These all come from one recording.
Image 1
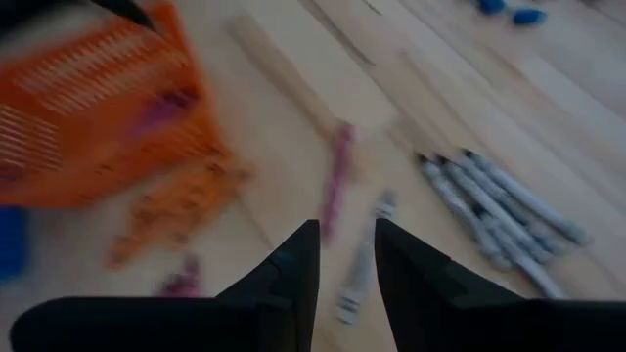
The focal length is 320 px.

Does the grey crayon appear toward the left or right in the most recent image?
Right.
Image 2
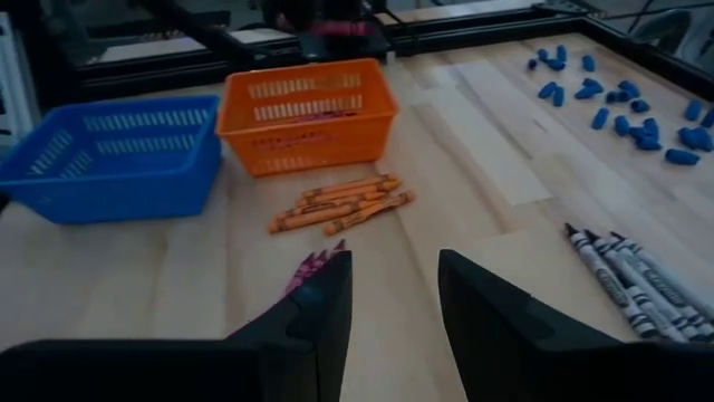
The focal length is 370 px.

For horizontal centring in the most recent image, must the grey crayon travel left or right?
Left.
